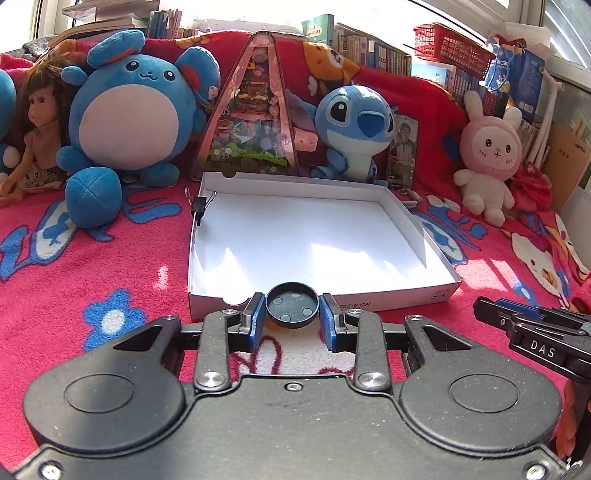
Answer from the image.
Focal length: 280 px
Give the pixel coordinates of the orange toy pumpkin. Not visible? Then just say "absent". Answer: absent
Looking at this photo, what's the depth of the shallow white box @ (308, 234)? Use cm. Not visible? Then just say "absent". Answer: 35.2 cm
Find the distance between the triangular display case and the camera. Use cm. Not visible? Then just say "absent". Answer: 38.8 cm
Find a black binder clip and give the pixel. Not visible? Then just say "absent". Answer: (201, 205)
